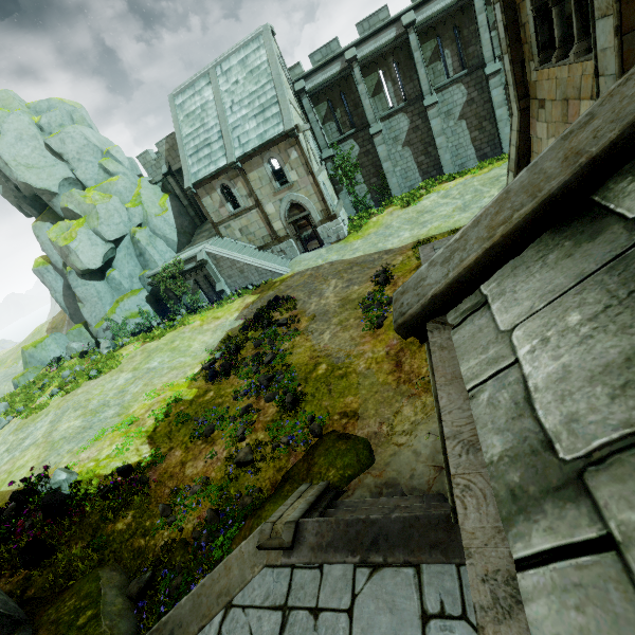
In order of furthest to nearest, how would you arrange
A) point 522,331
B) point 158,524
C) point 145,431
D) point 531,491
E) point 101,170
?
point 101,170 > point 145,431 > point 158,524 > point 522,331 > point 531,491

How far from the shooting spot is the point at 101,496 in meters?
9.63

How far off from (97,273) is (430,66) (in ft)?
89.8

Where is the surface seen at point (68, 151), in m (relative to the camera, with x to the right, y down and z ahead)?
(-19.06, -12.64, 25.64)

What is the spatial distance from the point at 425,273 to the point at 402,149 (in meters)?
24.8

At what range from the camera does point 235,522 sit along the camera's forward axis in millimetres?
7969

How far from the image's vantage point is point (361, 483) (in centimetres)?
728

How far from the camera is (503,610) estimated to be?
1.13 m

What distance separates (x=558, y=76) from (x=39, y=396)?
26823 millimetres

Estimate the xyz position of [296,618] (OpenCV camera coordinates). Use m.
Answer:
(-0.30, 4.35, 4.84)

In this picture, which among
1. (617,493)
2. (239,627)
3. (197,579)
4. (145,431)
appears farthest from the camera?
(145,431)

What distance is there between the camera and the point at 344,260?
65.6 ft

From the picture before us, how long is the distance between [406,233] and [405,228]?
963 mm

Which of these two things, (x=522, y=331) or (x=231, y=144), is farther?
(x=231, y=144)

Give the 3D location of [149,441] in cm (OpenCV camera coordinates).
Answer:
(-588, 436, 1170)

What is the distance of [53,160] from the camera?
2573cm

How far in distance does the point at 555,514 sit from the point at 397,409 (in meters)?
7.83

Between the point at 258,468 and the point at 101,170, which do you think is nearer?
the point at 258,468

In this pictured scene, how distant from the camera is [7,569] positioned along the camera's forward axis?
328 inches

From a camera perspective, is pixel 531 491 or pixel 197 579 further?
pixel 197 579

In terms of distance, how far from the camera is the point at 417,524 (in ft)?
17.0

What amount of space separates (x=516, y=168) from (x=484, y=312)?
9.97 meters

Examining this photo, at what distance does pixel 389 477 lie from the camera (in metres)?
7.11
